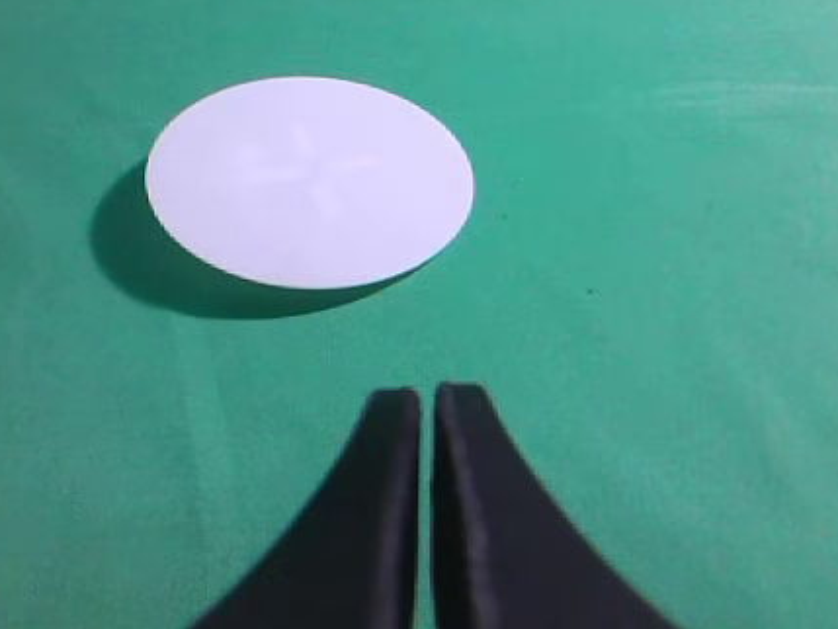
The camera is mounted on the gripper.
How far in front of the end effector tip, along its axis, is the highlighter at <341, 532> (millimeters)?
Not visible
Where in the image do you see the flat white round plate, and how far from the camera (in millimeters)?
<311, 182>, 342mm
